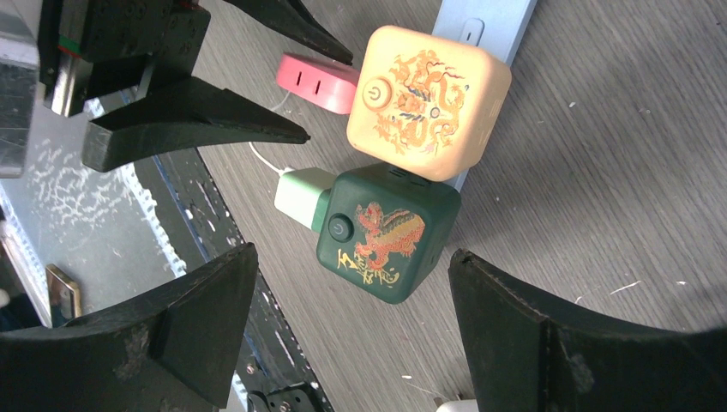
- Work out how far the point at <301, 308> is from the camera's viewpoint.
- Looks like 341 mm.
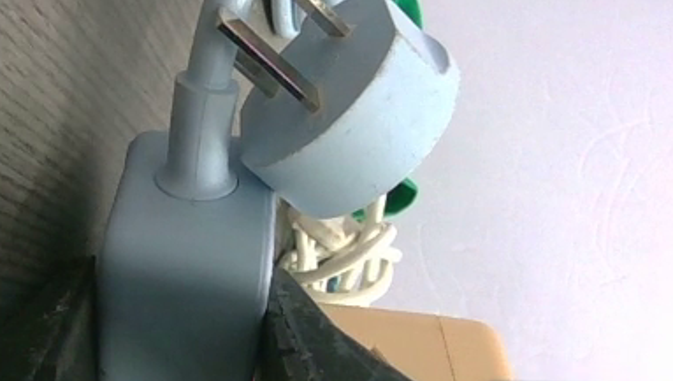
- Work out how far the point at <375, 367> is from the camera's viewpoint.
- Looks like 97 mm.
